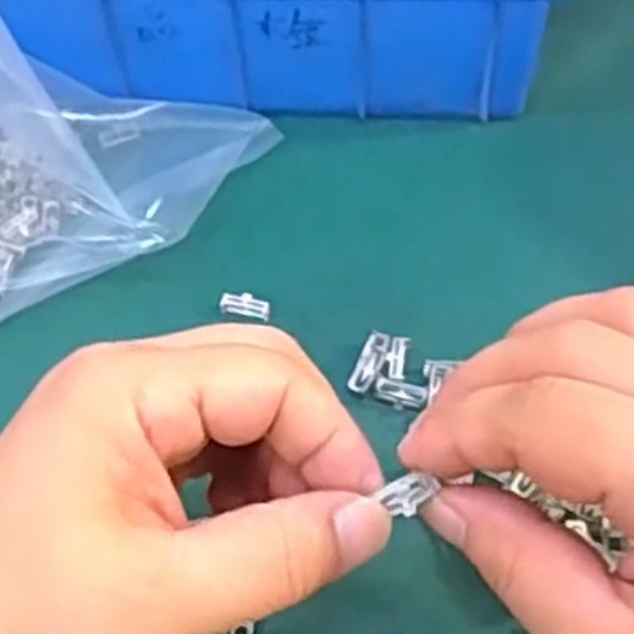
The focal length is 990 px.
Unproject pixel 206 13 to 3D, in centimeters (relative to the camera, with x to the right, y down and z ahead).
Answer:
(-4.0, -11.1, 35.8)

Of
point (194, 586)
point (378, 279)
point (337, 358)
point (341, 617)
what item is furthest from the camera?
point (378, 279)

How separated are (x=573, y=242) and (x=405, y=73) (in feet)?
0.295

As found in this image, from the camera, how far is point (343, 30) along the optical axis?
361mm

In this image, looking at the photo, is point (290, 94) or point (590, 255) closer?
point (590, 255)

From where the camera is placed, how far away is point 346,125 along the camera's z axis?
397 millimetres

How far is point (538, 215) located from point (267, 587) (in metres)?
0.205

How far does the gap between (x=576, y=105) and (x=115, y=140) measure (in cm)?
18.2

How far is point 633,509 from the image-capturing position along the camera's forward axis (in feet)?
0.617

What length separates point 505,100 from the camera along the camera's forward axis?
1.253 feet

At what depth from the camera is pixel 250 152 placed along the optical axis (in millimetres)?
372

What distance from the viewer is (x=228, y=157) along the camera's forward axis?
14.48 inches

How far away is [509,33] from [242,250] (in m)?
0.123

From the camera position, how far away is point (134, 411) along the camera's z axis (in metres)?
0.207

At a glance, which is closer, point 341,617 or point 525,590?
point 525,590

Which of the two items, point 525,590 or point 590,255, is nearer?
point 525,590

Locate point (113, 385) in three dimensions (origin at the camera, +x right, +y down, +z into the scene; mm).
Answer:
(-43, 14, 207)

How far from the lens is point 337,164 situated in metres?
0.385

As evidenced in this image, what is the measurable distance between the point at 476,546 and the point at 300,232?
0.567 feet

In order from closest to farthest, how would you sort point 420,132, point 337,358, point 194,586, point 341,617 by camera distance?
1. point 194,586
2. point 341,617
3. point 337,358
4. point 420,132

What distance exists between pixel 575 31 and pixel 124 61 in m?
0.187

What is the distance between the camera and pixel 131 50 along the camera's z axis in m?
0.372

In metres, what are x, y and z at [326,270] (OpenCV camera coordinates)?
(0.003, -0.017, 0.357)
